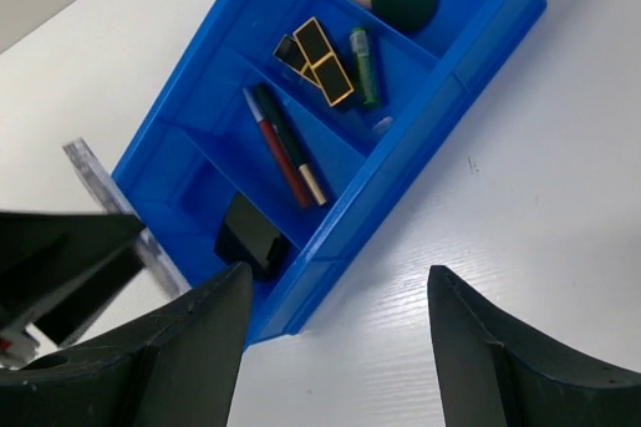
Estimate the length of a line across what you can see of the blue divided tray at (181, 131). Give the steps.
Physical span ≈ 20.4 cm
Edges: (217, 0), (426, 159)
Span in the image = sqrt((426 - 217)^2 + (159 - 0)^2) = 263 px
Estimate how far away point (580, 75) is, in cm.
34.4
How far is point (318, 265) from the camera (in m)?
0.36
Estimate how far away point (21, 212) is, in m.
0.26
